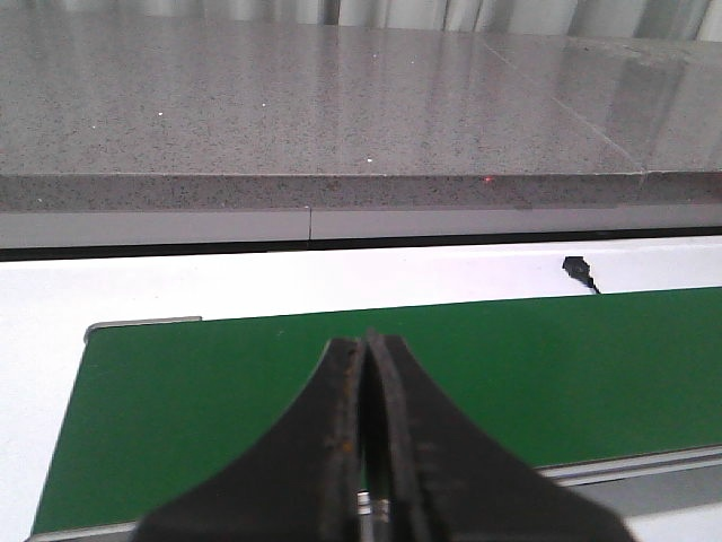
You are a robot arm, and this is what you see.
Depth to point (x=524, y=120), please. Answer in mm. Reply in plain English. Point (x=524, y=120) is at a depth of 740 millimetres.
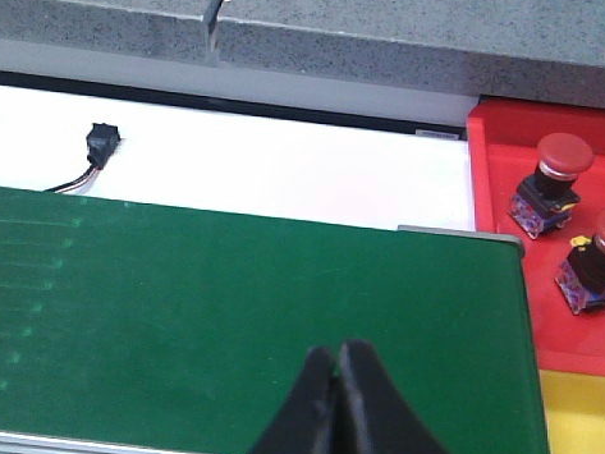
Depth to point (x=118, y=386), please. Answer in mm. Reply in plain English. Point (x=118, y=386) is at a depth of 316 millimetres.
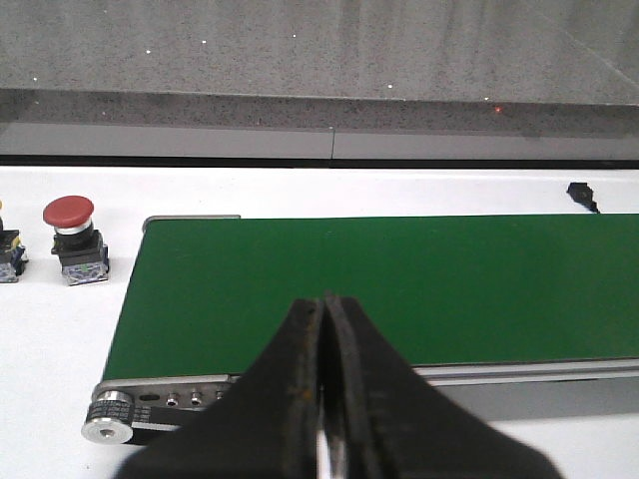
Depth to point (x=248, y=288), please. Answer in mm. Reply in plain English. Point (x=248, y=288) is at a depth of 358 millimetres.
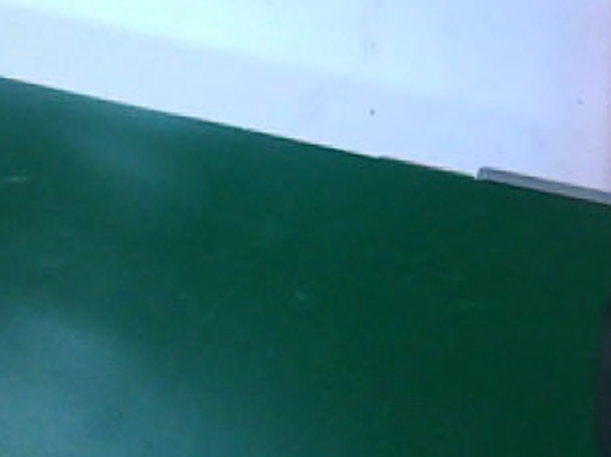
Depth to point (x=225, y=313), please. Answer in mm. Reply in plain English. Point (x=225, y=313) is at a depth of 296 millimetres.
